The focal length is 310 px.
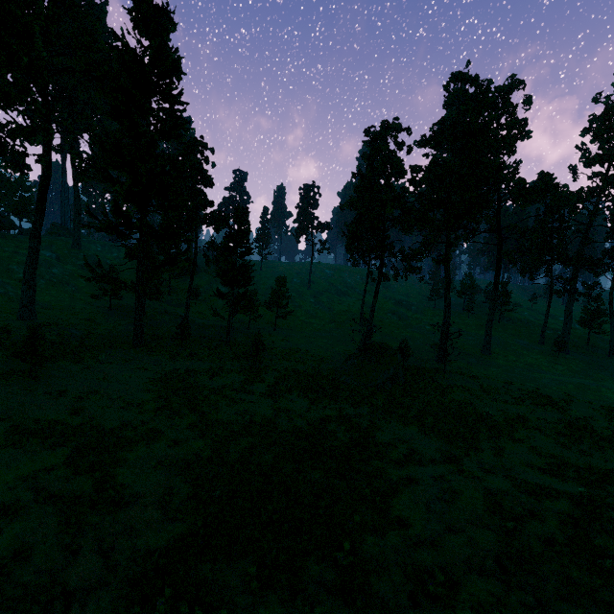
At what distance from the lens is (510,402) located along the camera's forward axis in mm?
26500

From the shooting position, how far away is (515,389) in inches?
1189

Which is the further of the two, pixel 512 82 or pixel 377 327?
pixel 377 327

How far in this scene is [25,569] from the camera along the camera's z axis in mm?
8820

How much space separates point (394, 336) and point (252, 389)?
33.4m

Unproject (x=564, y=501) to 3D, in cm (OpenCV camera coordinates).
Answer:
(1023, 772, 1220)

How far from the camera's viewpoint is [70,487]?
11.9 m

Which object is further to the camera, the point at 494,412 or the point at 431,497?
the point at 494,412

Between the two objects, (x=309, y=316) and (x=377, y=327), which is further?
(x=309, y=316)

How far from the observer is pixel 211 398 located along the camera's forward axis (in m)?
21.8

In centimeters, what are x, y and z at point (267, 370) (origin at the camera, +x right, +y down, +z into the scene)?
(-400, 641, 3086)

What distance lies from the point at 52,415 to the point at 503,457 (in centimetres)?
2537

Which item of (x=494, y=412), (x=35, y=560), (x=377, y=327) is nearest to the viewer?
(x=35, y=560)

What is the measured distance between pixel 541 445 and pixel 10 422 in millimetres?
30418

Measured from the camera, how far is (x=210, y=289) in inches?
2458

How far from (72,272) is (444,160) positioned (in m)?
59.8

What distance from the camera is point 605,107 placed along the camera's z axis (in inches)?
1825

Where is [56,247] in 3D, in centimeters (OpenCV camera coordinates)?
(-4791, -1127, 5862)

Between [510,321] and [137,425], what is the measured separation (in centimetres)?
6976

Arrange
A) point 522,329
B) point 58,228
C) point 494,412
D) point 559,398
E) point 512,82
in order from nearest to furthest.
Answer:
point 494,412
point 559,398
point 512,82
point 522,329
point 58,228

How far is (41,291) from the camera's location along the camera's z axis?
140 feet

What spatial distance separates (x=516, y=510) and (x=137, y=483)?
1474 cm

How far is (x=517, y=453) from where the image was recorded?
60.7ft
